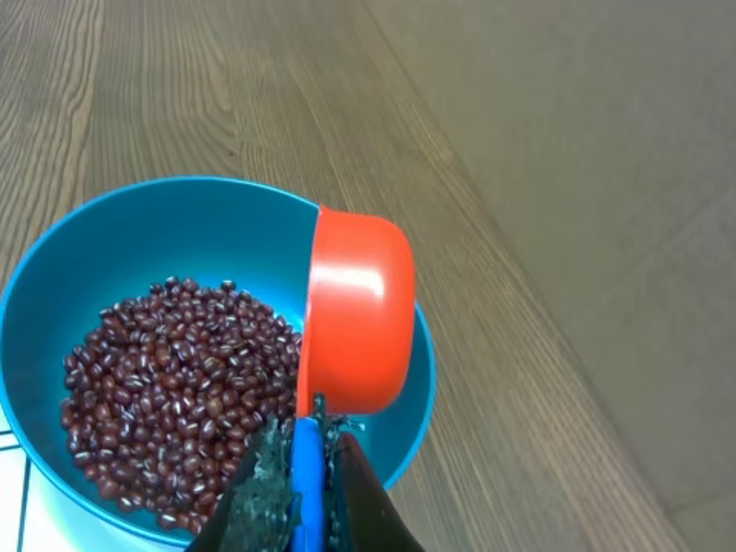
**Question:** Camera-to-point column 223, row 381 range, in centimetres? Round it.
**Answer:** 22 cm

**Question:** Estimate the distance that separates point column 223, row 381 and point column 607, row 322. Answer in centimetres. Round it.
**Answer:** 30 cm

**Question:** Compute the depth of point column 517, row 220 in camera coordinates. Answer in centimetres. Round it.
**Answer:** 48 cm

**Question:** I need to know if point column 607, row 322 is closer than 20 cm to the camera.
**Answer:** no

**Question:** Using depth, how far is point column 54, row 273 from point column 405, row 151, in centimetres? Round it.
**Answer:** 41 cm

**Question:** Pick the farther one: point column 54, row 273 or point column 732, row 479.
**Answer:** point column 732, row 479

